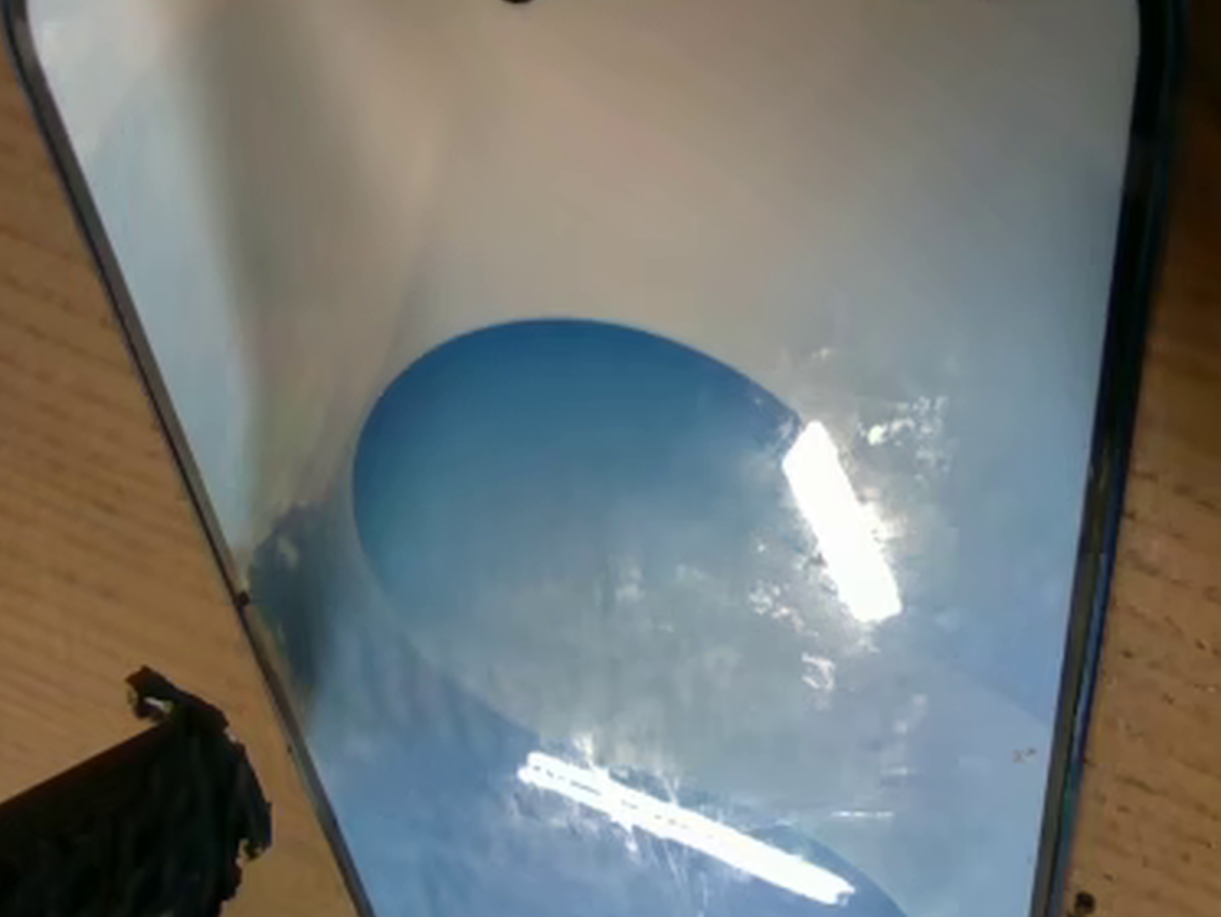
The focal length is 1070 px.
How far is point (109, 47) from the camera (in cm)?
6.9
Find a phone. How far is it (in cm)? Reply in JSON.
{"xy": [613, 181], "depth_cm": 6.7}
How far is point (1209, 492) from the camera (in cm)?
8.1
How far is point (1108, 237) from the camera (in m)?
0.064
